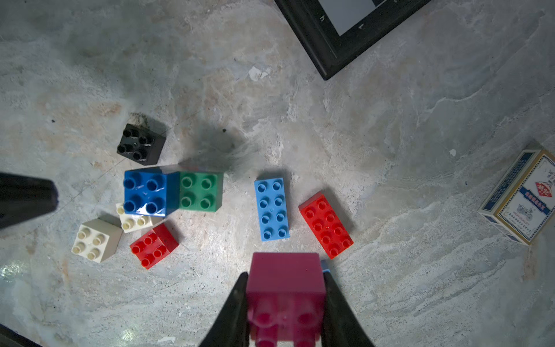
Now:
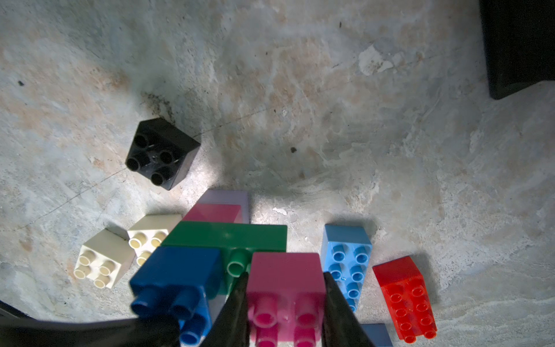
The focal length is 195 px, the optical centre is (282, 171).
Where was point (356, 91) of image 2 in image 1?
[251, 90]
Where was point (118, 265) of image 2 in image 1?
[107, 237]
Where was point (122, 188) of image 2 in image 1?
[112, 181]
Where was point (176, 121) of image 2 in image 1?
[150, 126]
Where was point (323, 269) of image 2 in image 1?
[257, 205]
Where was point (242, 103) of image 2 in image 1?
[189, 108]
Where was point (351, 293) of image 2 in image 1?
[280, 219]
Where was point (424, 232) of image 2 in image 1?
[322, 170]
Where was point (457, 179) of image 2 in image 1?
[327, 130]
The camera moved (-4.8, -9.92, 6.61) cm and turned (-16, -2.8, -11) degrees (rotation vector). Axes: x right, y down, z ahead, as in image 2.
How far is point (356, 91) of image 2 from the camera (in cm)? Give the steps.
Same point in image 1: (251, 90)
Lens distortion: small, but non-square pixels can throw off triangulation
Estimated depth ≈ 12.1 cm
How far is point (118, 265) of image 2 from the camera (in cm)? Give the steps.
Same point in image 1: (107, 237)
Lens distortion: small, but non-square pixels can throw off triangulation
Estimated depth ≈ 15.4 cm
